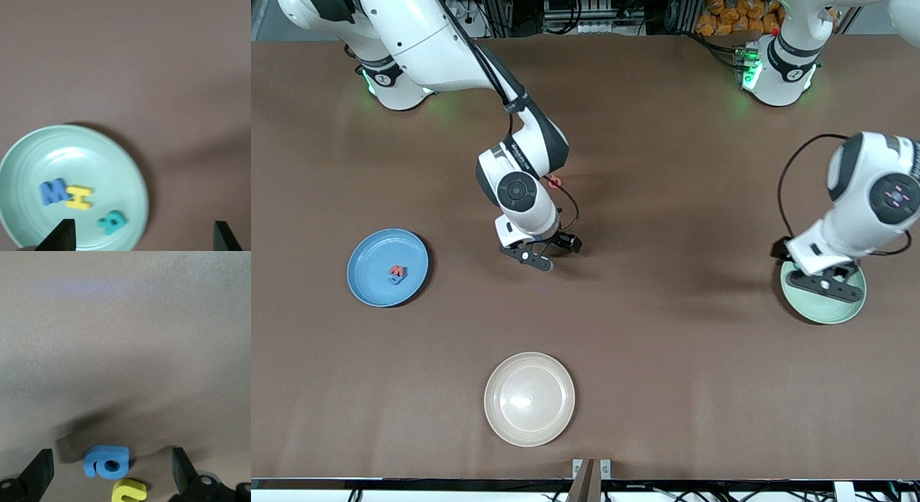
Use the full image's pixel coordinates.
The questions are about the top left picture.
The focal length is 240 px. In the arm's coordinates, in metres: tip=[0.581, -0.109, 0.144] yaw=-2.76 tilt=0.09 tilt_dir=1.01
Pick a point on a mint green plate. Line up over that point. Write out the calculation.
Mint green plate: at (15, 171)
Going straight down, the gripper lands at: (160, 174)
Offset right in the image ≈ -0.193 m
Offset up in the image ≈ 0.007 m
Image right, in the arm's axes = (cos(yaw), sin(yaw)) = (cos(-2.76), sin(-2.76)) = (-0.928, -0.372)
Image up, in the arm's axes = (-sin(yaw), cos(yaw)) = (0.372, -0.928)
Move = offset right × image right + offset up × image up = -0.193 × (-0.928, -0.372) + 0.007 × (0.372, -0.928) = (0.182, 0.065) m
Target = tip + move = (0.581, -0.109) + (0.182, 0.065) = (0.763, -0.044) m
Length of the move = √(0.182² + 0.065²) = 0.193 m
Lined up before the move (within 0.02 m)? 0.193 ≥ 0.02, so no
